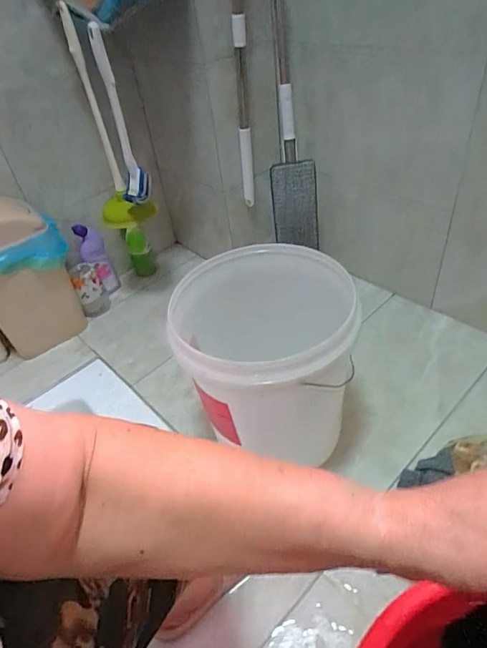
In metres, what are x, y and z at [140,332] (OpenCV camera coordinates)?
(-0.273, 0.024, 1.163)

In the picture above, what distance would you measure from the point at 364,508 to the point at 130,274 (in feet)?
3.883

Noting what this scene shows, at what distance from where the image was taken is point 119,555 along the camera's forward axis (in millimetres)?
288

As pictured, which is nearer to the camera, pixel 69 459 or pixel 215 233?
pixel 69 459

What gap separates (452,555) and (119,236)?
1195 millimetres

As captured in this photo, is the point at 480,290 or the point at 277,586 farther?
the point at 480,290

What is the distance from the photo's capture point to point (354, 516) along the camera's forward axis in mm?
266

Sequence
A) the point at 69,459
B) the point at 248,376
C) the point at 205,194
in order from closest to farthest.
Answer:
the point at 69,459 < the point at 248,376 < the point at 205,194

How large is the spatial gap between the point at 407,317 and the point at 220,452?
1034 mm

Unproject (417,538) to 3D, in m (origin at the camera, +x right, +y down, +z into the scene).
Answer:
(0.100, 0.124, 0.252)

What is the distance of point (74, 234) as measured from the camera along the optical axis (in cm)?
112.7

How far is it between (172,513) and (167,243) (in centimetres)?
118.6

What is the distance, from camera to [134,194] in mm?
952

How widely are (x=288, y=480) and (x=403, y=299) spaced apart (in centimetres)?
107.4

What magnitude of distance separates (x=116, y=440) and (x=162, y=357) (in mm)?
819

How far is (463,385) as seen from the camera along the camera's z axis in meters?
1.033

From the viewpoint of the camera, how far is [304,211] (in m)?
1.409

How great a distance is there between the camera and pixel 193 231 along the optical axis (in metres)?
1.329

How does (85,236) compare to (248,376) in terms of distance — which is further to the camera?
(85,236)

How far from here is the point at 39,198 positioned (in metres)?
1.063

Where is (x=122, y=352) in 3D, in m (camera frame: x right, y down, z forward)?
(-0.321, 0.075, 1.166)

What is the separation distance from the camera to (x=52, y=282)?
1147mm

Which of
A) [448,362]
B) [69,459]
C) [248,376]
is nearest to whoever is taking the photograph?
[69,459]
